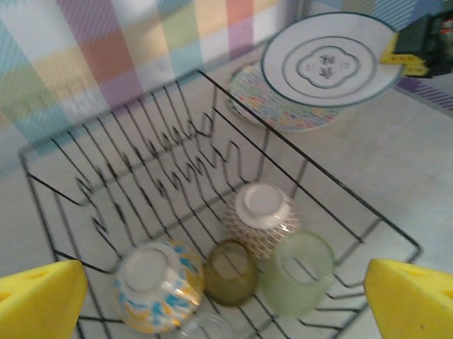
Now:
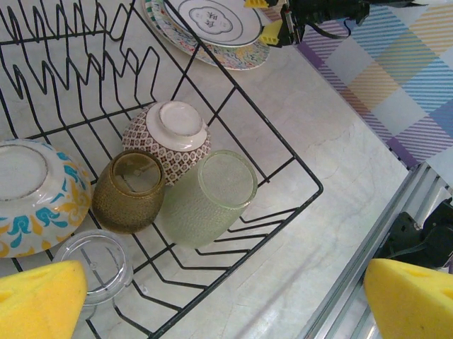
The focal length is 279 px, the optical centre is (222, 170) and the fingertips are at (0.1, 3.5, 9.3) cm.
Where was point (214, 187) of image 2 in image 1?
[294, 267]
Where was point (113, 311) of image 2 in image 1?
out of view
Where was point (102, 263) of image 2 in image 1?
out of view
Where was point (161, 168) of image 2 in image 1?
[249, 251]
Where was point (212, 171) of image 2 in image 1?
[289, 253]
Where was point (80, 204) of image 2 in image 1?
[195, 287]
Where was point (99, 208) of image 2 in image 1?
[208, 290]
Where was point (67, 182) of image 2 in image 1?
[183, 271]
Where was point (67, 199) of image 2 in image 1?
[185, 285]
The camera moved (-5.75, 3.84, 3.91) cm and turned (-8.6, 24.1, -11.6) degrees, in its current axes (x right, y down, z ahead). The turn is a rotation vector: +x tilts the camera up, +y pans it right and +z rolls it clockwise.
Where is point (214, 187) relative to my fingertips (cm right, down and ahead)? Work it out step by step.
In image 1: (294, 267)
Lens distortion: small
Without the rotation = (294, 267) rotated by (8.6, -24.1, 11.6) degrees = (159, 222)
Shift in x = 159 − 214 = -55 px
Pixels from centre = 159 − 222 = -63 px
Depth = (focal length × move right − pixels from centre × move ahead) / shift = (279 × (-5.75) − (-63) × 3.91) / (-55) = (-1604.25 − (-246.33)) / (-55) = -1357.92 / (-55) = 24.7 cm
Right of the camera = (x − centre x) × depth / focal length = (214 − 222) × 24.7 / 279 = -0.7 cm
Down from the camera = (y − centre y) × depth / focal length = (187 − 170) × 24.7 / 279 = 1.5 cm
From the fingertips = (right, down, depth) − fingertips = (-0.7, 1.5, 24.7) − (0.1, 3.5, 9.3) = (-0.8, -2.0, 15.4) cm
Between the fingers? no
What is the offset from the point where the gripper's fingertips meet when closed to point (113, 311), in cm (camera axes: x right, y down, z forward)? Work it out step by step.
In image 1: out of view, so can't triangulate
Depth ≈ 28.3 cm
Right of the camera ≈ -11.2 cm
Down from the camera ≈ 14.6 cm
From the fingertips = (right, down, depth) − fingertips = (-11.2, 14.6, 28.3) − (0.1, 3.5, 9.3) = (-11.3, 11.1, 19.0) cm
Between the fingers? no
